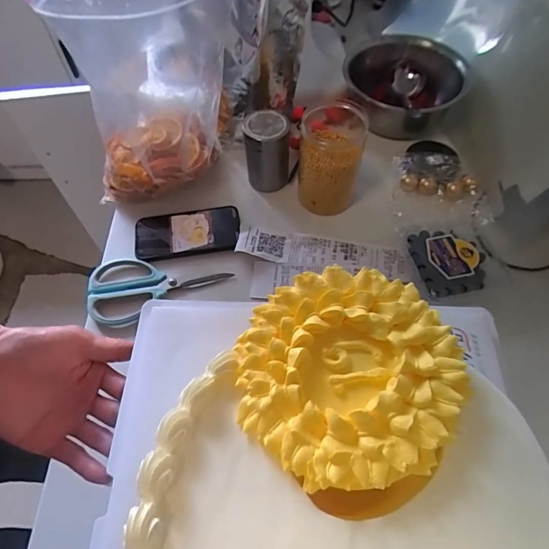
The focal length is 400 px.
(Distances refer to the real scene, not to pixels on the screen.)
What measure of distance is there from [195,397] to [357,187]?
49.4 cm

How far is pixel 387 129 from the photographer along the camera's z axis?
26.08 inches

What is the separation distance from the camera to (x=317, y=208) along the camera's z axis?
1.924 ft

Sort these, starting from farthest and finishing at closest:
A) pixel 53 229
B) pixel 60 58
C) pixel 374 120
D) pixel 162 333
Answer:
pixel 53 229 > pixel 60 58 > pixel 374 120 > pixel 162 333

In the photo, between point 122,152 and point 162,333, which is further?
point 122,152

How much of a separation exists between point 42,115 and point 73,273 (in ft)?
2.469

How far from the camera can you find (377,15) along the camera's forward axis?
2.991ft

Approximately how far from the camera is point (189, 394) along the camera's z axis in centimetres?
22.6

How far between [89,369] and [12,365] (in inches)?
2.31

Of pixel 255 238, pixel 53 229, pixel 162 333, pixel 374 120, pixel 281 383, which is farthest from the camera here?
pixel 53 229

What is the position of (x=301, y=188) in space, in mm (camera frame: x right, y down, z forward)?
(39, -126, 583)

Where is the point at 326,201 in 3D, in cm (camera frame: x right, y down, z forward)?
(7.4, -10.4, 57.0)

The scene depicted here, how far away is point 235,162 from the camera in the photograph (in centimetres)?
67.5

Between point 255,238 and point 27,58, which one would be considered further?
point 27,58

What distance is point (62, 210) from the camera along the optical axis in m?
1.803

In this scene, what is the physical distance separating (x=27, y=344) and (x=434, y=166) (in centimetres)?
57.8

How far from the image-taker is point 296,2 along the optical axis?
526 millimetres

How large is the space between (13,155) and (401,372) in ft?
5.610

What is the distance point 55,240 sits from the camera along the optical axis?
1866 mm

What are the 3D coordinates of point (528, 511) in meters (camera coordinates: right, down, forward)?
(0.129, 0.120, 0.202)

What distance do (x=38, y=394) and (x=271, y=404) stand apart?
0.228 meters

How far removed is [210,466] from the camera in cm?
21.0

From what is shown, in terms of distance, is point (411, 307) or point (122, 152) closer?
point (411, 307)
